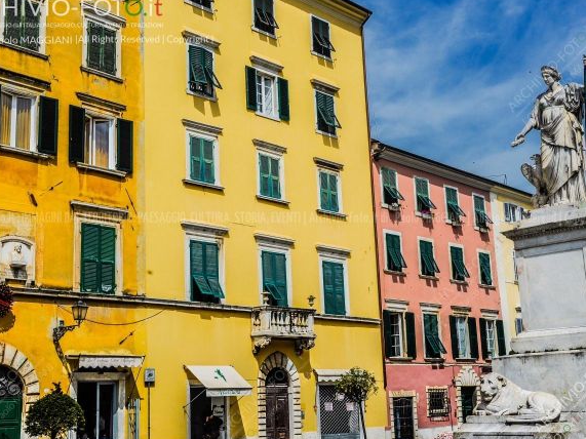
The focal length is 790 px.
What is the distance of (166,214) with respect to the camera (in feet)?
85.8

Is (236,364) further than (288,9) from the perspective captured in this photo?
No

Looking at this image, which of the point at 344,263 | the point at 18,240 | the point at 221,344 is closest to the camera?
the point at 18,240

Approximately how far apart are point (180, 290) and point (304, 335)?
5278 millimetres

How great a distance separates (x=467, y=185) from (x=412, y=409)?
1351 cm

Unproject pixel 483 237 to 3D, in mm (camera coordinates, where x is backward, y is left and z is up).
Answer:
(-43507, -10487, -986)

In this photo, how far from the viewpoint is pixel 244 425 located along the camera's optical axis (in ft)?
88.5

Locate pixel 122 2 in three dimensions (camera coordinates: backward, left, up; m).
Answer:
(-26.69, 5.75, 7.32)

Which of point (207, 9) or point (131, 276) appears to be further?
point (207, 9)

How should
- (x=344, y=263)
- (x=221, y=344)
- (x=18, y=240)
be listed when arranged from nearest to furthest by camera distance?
(x=18, y=240) < (x=221, y=344) < (x=344, y=263)

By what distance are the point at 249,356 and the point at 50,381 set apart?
7707mm

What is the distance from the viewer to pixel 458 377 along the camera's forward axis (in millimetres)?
38604

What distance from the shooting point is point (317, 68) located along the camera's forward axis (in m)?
33.4

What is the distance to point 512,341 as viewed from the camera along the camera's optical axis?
13293 millimetres

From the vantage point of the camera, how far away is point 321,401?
99.2 feet

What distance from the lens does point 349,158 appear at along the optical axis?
34.1m

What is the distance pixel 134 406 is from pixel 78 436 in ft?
6.50

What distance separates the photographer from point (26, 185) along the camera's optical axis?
2284 centimetres

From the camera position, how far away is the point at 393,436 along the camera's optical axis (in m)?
33.8

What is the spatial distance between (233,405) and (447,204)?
1898 centimetres

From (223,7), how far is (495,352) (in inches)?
907

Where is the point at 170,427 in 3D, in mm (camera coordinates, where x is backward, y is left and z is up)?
(-24767, 3820, -6500)
